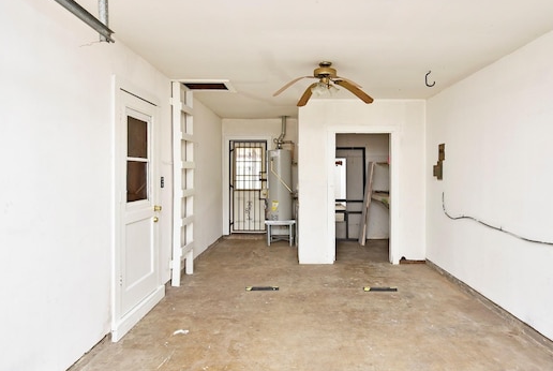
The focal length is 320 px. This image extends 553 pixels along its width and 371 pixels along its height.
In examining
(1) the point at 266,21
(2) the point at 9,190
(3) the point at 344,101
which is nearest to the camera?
(2) the point at 9,190

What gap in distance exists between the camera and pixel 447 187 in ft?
12.6

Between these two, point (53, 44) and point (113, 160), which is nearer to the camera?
point (53, 44)

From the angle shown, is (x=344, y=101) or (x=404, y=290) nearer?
(x=404, y=290)

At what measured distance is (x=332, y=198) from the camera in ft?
15.0

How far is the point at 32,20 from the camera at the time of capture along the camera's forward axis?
1824 mm

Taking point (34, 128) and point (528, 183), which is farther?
point (528, 183)

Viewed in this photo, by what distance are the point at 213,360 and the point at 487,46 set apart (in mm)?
3180

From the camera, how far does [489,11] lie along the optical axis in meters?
1.97

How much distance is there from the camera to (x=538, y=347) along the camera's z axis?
2.28 meters

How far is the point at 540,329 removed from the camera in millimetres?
2327

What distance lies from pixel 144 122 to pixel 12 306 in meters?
1.83

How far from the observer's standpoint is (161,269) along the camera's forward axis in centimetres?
352

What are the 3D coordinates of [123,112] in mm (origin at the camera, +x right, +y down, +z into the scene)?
(-1219, -592, 2679)

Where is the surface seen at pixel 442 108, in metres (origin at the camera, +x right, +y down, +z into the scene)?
(2.10, -0.97, 3.94)

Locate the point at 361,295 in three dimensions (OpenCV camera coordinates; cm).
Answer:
(91, 116, 339)

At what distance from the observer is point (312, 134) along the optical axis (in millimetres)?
4567

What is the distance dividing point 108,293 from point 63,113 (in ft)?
4.42

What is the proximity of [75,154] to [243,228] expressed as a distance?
4775mm

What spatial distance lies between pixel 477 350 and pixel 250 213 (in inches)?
194

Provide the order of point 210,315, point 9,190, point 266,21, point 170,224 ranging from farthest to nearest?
point 170,224
point 210,315
point 266,21
point 9,190

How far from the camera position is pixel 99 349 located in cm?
243

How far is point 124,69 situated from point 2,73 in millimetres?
1173
